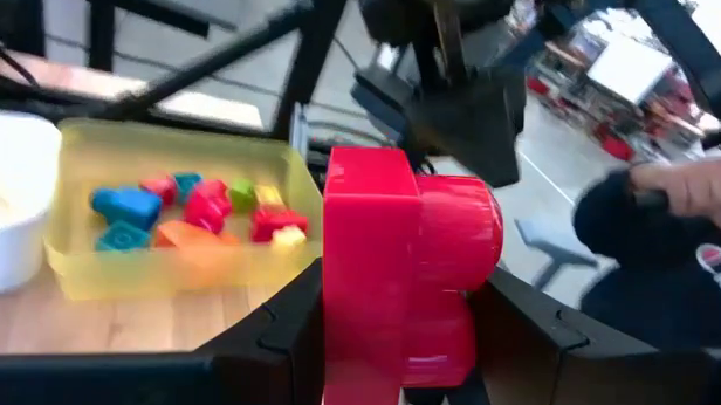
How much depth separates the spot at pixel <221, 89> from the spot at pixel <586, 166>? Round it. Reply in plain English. Subtracting the depth of the spot at pixel <221, 89> from that of the spot at pixel <586, 166> gives 2.0 m.
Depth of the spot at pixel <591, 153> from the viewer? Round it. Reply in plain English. The photo places the spot at pixel <591, 153> at a depth of 4.9 m.
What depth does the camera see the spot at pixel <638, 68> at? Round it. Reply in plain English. The spot at pixel <638, 68> is at a depth of 4.2 m.
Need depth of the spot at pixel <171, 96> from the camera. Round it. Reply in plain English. Relative to the camera, the spot at pixel <171, 96> sits at a depth of 0.5 m.
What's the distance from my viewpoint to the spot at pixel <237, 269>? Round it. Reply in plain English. Seen from the camera, the spot at pixel <237, 269> lies at a depth of 0.4 m.
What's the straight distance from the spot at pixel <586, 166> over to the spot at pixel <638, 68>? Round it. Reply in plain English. The direct distance between the spot at pixel <586, 166> and the spot at pixel <638, 68> works out to 1.2 m.
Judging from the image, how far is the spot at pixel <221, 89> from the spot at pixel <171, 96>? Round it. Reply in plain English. In the real scene, the spot at pixel <221, 89> and the spot at pixel <171, 96> are separated by 2.0 m, point to point.
